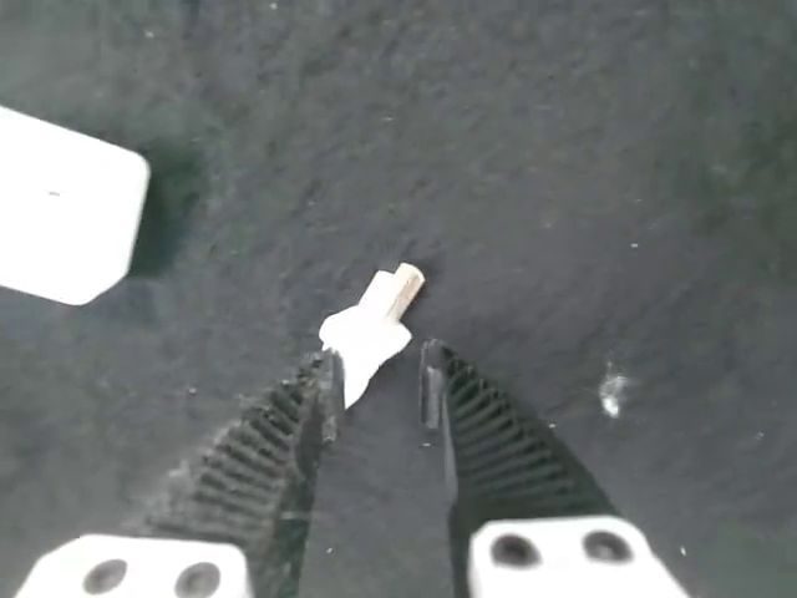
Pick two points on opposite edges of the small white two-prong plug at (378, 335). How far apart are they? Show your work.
Physical size ~ 1.6 cm
Endpoints: (347, 307), (397, 352)
Size in the image = sqrt((397 - 347)**2 + (352 - 307)**2) = 67 px
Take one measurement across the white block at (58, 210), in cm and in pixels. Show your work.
Physical size ~ 3.3 cm
Endpoints: (38, 295), (78, 132)
Size in the image = sqrt((78 - 38)**2 + (295 - 132)**2) = 168 px
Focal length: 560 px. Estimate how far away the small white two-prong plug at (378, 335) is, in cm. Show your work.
Depth = focal length * physical size / size in the image = 560 * 1.6 / 67 = 13.4 cm
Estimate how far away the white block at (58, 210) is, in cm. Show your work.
Depth = focal length * physical size / size in the image = 560 * 3.3 / 168 = 11.0 cm
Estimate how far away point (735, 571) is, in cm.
16.8
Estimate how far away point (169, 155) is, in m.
0.121
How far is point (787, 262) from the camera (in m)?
0.140
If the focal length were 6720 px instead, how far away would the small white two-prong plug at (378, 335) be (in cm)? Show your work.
Depth = focal length * physical size / size in the image = 6720 * 1.6 / 67 = 160.5 cm
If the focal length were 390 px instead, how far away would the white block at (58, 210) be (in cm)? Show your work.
Depth = focal length * physical size / size in the image = 390 * 3.3 / 168 = 7.7 cm
